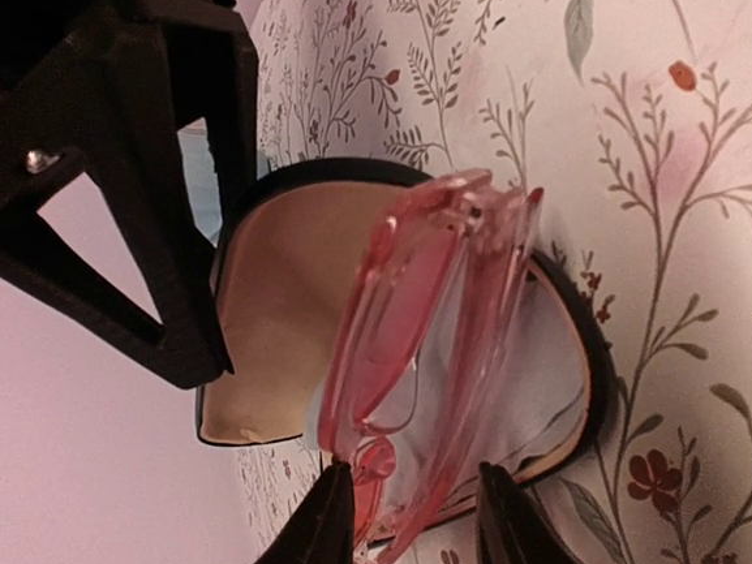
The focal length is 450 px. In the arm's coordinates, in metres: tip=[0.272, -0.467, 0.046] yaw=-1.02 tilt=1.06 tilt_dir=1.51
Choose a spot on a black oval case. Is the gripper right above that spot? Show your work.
Black oval case: at (275, 331)
Going straight down, the gripper lands at: (530, 447)
Error right in the image ≈ -0.050 m
Error up in the image ≈ 0.033 m
Image right, in the arm's axes = (cos(yaw), sin(yaw)) = (cos(-1.02), sin(-1.02)) = (0.523, -0.852)
Image up, in the arm's axes = (-sin(yaw), cos(yaw)) = (0.852, 0.523)
Move = error right * image right + error up * image up = -0.050 * (0.523, -0.852) + 0.033 * (0.852, 0.523) = (0.002, 0.060) m
Goal = tip + move = (0.272, -0.467) + (0.002, 0.060) = (0.274, -0.407) m
Distance to move = sqrt(0.002^2 + 0.060^2) = 0.060 m
Lined up (within 0.02 m)? 0.060 >= 0.02, so no
